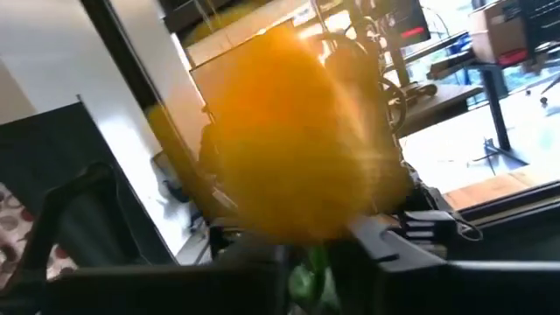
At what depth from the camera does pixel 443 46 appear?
2.401 meters

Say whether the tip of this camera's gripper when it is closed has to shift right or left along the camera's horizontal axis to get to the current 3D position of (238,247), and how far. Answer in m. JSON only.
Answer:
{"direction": "left", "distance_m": 0.021}

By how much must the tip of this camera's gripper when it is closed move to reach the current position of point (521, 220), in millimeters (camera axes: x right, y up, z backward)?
(403, -90, -384)

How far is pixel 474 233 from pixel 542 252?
9.4 cm

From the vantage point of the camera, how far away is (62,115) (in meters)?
2.152

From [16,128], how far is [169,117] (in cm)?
216.0

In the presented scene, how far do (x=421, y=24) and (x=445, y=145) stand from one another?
2334 mm

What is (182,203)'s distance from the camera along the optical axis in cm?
335.6

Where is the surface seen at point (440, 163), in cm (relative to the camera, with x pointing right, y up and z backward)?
(141.0, -4.5, -256.7)

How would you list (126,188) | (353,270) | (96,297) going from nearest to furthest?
(96,297) → (353,270) → (126,188)

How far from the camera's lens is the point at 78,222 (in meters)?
2.055

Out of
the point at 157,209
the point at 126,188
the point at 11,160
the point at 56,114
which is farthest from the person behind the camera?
the point at 157,209

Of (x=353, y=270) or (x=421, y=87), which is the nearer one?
(x=353, y=270)

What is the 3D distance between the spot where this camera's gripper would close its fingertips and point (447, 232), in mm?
160

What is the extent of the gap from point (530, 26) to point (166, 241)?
3.399 m

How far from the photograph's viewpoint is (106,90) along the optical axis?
9.372ft

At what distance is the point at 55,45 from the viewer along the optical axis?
2.496 m

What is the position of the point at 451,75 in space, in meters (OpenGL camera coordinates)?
(1.369, 0.679, -2.317)

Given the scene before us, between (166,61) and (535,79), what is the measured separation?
155.79 inches

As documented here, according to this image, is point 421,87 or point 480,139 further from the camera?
point 480,139

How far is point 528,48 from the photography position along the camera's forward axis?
180.0cm

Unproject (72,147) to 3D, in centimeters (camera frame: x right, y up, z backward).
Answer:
(-162.2, 8.2, -213.8)

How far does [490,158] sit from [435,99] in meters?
1.831

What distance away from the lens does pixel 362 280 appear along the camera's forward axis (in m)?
0.069

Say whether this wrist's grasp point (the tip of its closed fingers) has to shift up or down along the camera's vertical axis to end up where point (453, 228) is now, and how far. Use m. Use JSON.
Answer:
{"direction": "down", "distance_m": 0.036}

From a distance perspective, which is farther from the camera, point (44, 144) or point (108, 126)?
point (108, 126)

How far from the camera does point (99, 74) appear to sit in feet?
9.308
